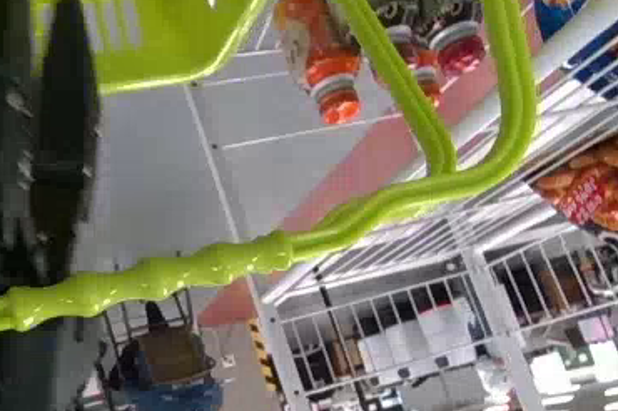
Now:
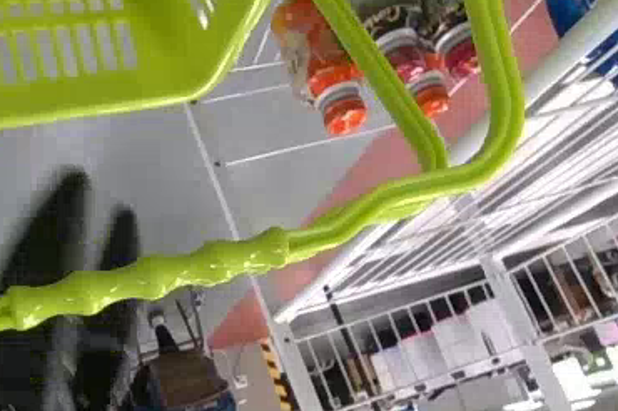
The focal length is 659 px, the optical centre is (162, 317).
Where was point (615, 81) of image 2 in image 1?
[592, 88]
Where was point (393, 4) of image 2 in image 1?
[391, 1]
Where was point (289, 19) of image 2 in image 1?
[292, 9]
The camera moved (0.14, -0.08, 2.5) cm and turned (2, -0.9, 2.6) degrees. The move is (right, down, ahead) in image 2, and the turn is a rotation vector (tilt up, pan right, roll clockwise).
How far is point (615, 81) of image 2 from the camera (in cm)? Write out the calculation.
In image 1: (592, 88)
Lens distortion: too large to triangulate
Estimated depth ~ 44.7 cm
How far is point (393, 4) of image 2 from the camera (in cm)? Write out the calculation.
In image 1: (391, 1)
Lens distortion: small
Corrected for the turn = (391, 1) rotated by (-2, 0.9, -2.6) degrees = (385, 17)
Shift in y = 17 - 4 = 13 px
Pixels from centre = 17 - 317 = -300 px
Depth = (focal length * move down - pixels from centre * move ahead) / shift = (659 * (-0.08) - (-300) * 2.5) / 13 = (-52.72 - (-750)) / 13 = 697.28 / 13 = 53.6 cm
